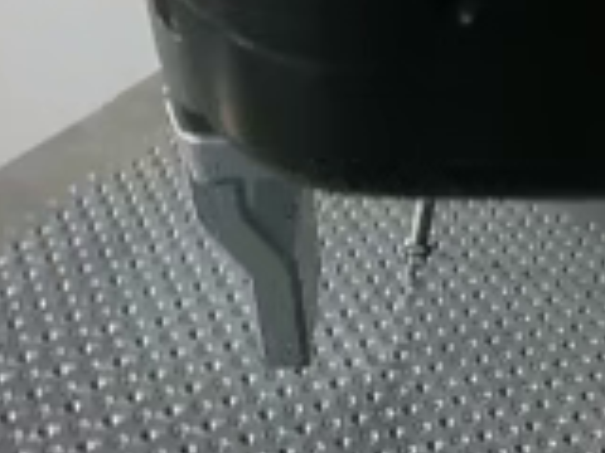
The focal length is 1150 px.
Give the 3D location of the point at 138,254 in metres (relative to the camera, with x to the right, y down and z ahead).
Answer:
(-0.092, 0.016, 0.664)

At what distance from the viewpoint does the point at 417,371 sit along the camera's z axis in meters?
0.595

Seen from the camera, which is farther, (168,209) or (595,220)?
(595,220)

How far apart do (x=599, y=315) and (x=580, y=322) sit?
17 millimetres

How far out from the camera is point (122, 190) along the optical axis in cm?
72.2

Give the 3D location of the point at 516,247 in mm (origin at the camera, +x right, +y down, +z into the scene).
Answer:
(135, 13, 718)

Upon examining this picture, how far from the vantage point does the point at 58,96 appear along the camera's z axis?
5.074 feet

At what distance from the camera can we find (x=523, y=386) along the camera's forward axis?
59.4cm

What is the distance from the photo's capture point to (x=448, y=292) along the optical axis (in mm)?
664

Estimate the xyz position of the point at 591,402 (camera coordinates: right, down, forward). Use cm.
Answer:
(15.1, 9.2, 58.8)

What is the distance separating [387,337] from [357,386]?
1.89 inches

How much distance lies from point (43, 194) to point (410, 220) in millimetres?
223

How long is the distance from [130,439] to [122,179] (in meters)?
0.241

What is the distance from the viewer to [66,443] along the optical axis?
527 mm

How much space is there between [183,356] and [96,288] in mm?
73

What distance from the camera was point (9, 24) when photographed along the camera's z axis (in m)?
1.531

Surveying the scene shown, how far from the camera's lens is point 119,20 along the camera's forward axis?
1455 millimetres

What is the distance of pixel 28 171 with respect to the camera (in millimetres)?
730

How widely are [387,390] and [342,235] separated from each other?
14.7 centimetres
